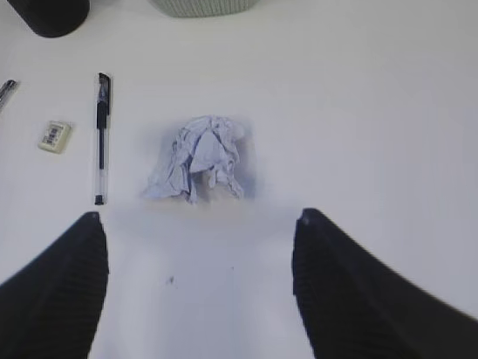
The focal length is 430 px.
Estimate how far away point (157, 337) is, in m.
0.37
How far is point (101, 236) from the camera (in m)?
0.11
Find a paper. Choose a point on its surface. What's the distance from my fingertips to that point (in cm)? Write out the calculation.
Where the fingertips would meet: pixel (196, 222), depth: about 12.1 cm
Paper: pixel (203, 147), depth: about 38.7 cm
Ahead = object depth - fingertip depth = 38.7 - 12.1 = 26.6 cm
Right of the fingertips: about 0.4 cm
Down from the fingertips: about -1.3 cm
Straight-line distance = sqrt(ahead^2 + right^2 + down^2) = sqrt(26.6^2 + 0.4^2 + (-1.3)^2) = 26.6 cm
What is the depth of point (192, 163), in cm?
38.7
